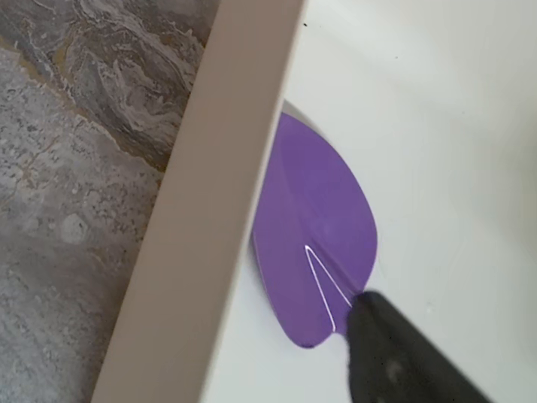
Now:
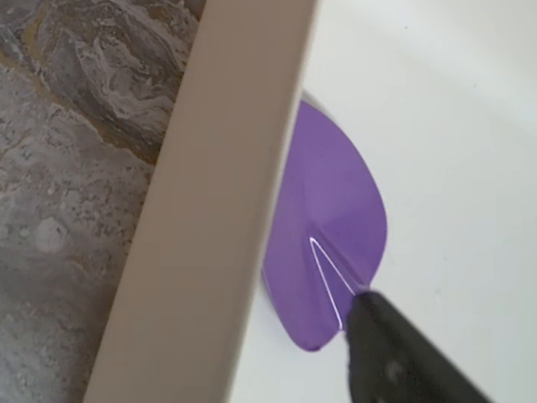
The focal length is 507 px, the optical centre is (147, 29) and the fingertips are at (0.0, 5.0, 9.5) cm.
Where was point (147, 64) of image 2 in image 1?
[159, 84]
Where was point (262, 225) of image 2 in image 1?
[242, 234]
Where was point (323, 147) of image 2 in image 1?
[316, 164]
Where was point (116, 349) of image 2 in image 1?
[126, 335]
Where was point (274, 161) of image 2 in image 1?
[255, 177]
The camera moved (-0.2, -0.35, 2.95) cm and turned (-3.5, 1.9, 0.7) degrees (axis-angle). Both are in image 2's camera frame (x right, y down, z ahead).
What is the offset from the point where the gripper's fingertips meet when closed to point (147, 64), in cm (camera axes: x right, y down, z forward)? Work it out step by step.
Same point in image 1: (159, 84)
Lens distortion: small, but non-square pixels can throw off triangulation
Depth by eye ≈ 18.7 cm
Right of the camera = (x − centre x) × depth ÷ focal length = (147 − 147) × 18.7 ÷ 507 = 0.0 cm
Down from the camera = (y − centre y) × depth ÷ focal length = (64 − 29) × 18.7 ÷ 507 = 1.3 cm
From the fingertips = (right, down, depth) − fingertips = (0.0, 1.3, 18.7) − (0.0, 5.0, 9.5) = (0.0, -3.7, 9.2) cm
Between the fingers? no
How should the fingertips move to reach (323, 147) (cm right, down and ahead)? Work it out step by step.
Same point in image 1: (316, 164)
Lens distortion: small
Corrected for the turn = (316, 164) rotated by (3.5, -1.9, -0.7) degrees = (297, 128)
Shift in x = 297 − 323 = -26 px
Pixels from centre = 297 − 147 = 150 px
Depth = (focal length × move right − pixels from centre × move ahead) ÷ shift = (507 × (-0.2) − 150 × 2.95) ÷ (-26) = (-101.4 − 442.5) ÷ (-26) = -543.9 ÷ (-26) = 20.9 cm
Right of the camera ≈ 7.3 cm
Down from the camera ≈ 4.6 cm
From the fingertips = (right, down, depth) − fingertips = (7.3, 4.6, 20.9) − (0.0, 5.0, 9.5) = (7.3, -0.4, 11.4) cm
Between the fingers? no
